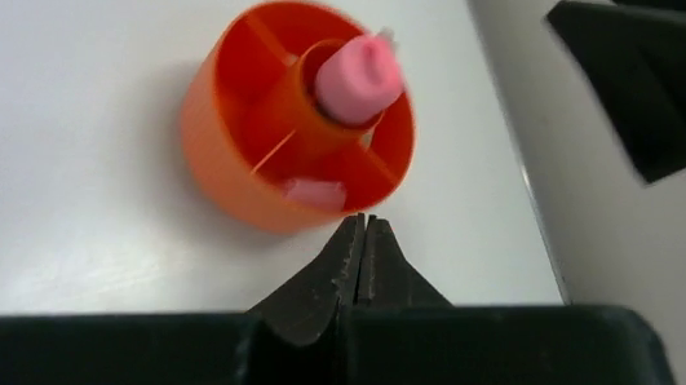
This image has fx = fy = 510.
**Question:** Starting at the orange cup in the picture, which horizontal direction leads toward the pink cap seen at (361, 80), right or left?
**Answer:** right

**Question:** One person says the orange cup is left of the pink cap seen at (361, 80) in the camera view; another says right. Which word did the mistaken person use: left or right?
**Answer:** right

